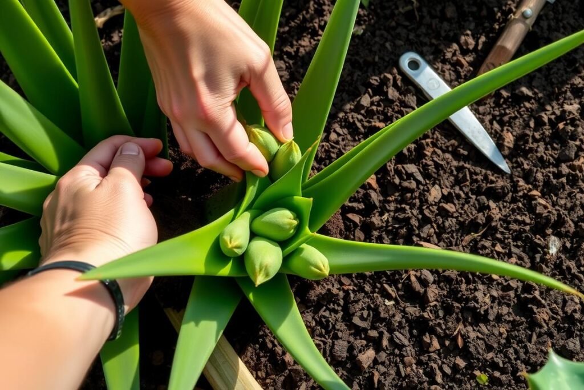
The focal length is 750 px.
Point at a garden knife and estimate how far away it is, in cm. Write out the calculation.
Pixel: (457, 118)
Opposite edges: (404, 53), (510, 172)
Apparent size = sqrt((510 - 404)^2 + (172 - 53)^2) = 159 px
Actual size ≈ 17.0 cm
Distance = focal length * actual size / apparent size = 750 * 17.0 / 159 = 80.2 cm
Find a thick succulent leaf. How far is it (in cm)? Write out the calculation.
Pixel: (177, 257)
Opposite edges: (79, 277), (242, 259)
Apparent size = sqrt((242 - 79)^2 + (277 - 259)^2) = 164 px
Actual size ≈ 11.4 cm
Distance = focal length * actual size / apparent size = 750 * 11.4 / 164 = 52.1 cm
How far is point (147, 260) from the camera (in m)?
0.479
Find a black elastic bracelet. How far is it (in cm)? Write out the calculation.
Pixel: (104, 282)
Opposite edges: (55, 261), (123, 313)
Apparent size = sqrt((123 - 55)^2 + (313 - 261)^2) = 86 px
Actual size ≈ 6.1 cm
Distance = focal length * actual size / apparent size = 750 * 6.1 / 86 = 53.2 cm
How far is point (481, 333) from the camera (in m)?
0.736
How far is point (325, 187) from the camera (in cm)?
61.4
